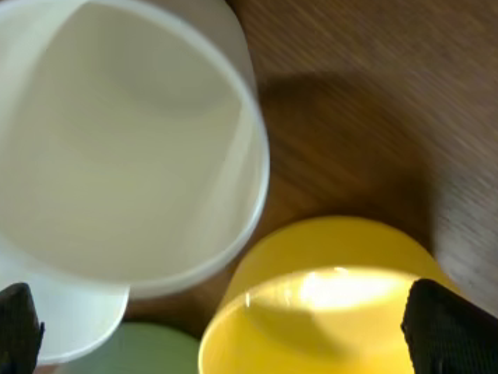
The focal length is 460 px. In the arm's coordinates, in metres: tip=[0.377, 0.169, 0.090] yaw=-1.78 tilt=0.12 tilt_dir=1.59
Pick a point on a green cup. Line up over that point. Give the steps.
Green cup: at (143, 366)
Spot straight below the gripper: (228, 266)
Gap right in the picture ≈ -0.046 m
Gap up in the picture ≈ -0.120 m
Picture right, in the arm's axes = (cos(yaw), sin(yaw)) = (cos(-1.78), sin(-1.78)) = (-0.208, -0.978)
Picture up, in the arm's axes = (-sin(yaw), cos(yaw)) = (0.978, -0.208)
Move = gap right × picture right + gap up × picture up = -0.046 × (-0.208, -0.978) + (-0.120) × (0.978, -0.208) = (-0.108, 0.070) m
Target = tip + move = (0.377, 0.169) + (-0.108, 0.070) = (0.269, 0.239) m
Length of the move = √((-0.108)² + 0.070²) = 0.129 m
Lined up already (within 0.02 m)? 0.129 ≥ 0.02, so no
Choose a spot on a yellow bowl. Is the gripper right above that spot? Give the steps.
Yellow bowl: at (304, 334)
Spot straight below the gripper: (228, 266)
Gap right in the picture ≈ 0.032 m
Gap up in the picture ≈ -0.122 m
Picture right, in the arm's axes = (cos(yaw), sin(yaw)) = (cos(-1.78), sin(-1.78)) = (-0.208, -0.978)
Picture up, in the arm's axes = (-sin(yaw), cos(yaw)) = (0.978, -0.208)
Move = gap right × picture right + gap up × picture up = 0.032 × (-0.208, -0.978) + (-0.122) × (0.978, -0.208) = (-0.126, -0.006) m
Target = tip + move = (0.377, 0.169) + (-0.126, -0.006) = (0.251, 0.163) m
Length of the move = √((-0.126)² + (-0.006)²) = 0.126 m
Lined up (within 0.02 m)? 0.126 ≥ 0.02, so no
